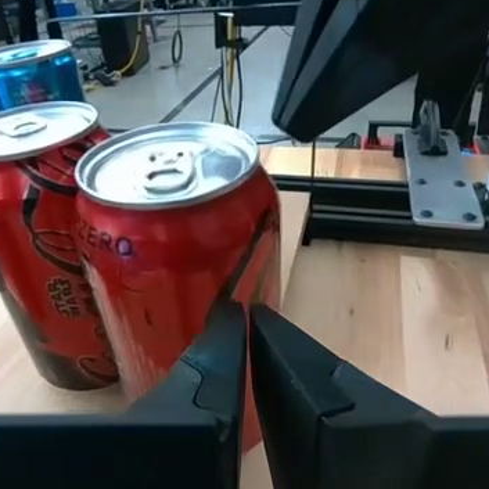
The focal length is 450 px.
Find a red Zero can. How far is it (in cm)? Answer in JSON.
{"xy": [173, 254], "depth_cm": 11.7}
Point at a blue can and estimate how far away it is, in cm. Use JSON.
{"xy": [27, 71], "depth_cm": 21.9}
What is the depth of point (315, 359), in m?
0.07
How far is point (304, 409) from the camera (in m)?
0.06
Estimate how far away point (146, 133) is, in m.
0.15
